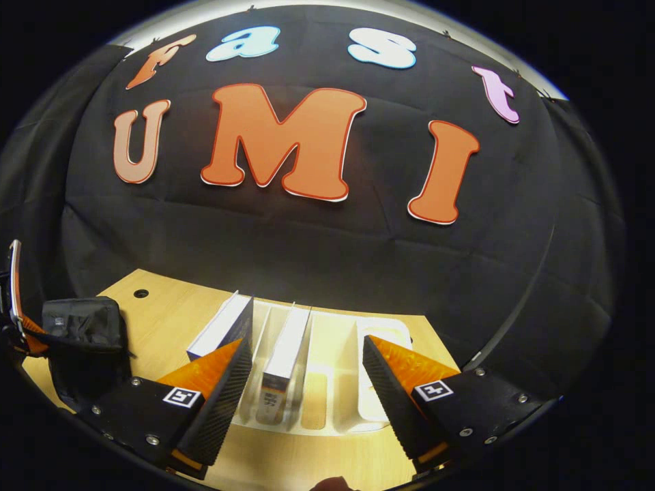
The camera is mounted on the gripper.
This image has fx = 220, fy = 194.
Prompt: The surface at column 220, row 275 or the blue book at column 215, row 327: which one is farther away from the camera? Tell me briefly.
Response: The surface at column 220, row 275, it's more distant.

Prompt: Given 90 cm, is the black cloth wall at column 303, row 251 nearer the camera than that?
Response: yes

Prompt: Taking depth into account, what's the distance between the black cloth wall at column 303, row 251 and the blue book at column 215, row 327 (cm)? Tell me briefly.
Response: About 36.6 cm.

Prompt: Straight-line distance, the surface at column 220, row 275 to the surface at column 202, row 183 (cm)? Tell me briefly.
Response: 32.1 cm or so.

